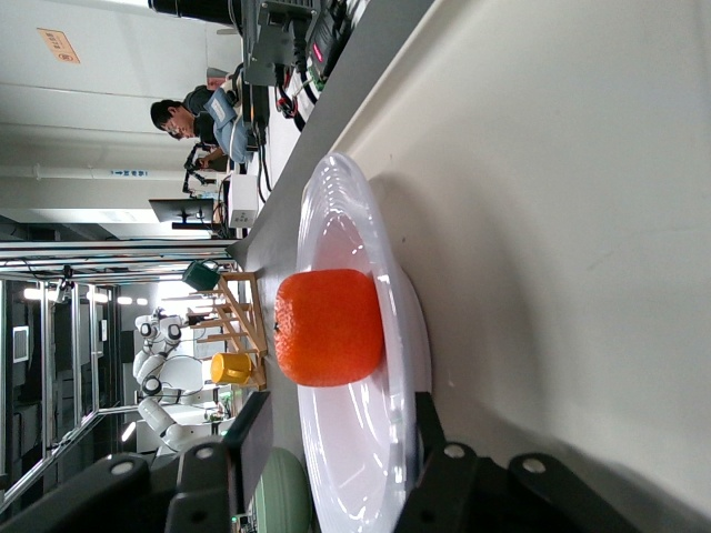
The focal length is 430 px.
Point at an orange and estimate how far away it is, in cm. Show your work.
Pixel: (330, 329)
Edges: (321, 269), (334, 386)
Size in the image = √((334 - 321)² + (386 - 269)²) = 118 px
True size ≈ 6.4 cm
Distance = focal length · true size / size in the image = 430 · 6.4 / 118 = 23.3 cm
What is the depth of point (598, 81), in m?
0.107
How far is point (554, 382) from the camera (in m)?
0.123
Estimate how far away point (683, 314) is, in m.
0.088
